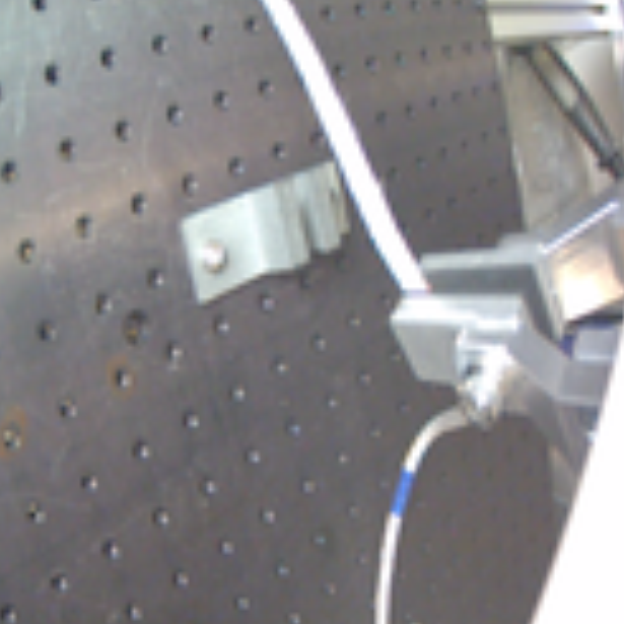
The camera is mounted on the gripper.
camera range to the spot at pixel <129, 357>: 21.5 centimetres
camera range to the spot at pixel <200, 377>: 23.5 centimetres
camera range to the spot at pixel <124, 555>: 21.4 centimetres
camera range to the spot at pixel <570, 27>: 50.8 centimetres
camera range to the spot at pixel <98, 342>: 20.8 centimetres
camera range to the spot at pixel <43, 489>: 19.4 centimetres
